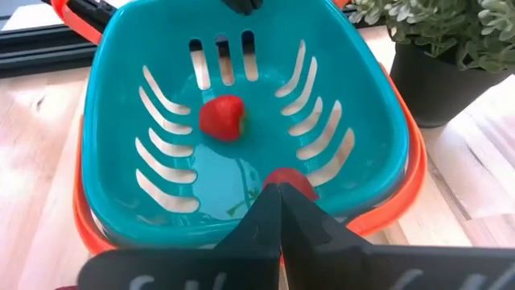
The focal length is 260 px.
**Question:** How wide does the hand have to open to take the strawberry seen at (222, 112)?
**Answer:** 1.6 inches.

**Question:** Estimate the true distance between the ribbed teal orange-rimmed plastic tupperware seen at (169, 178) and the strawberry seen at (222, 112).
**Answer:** 2.8 inches.

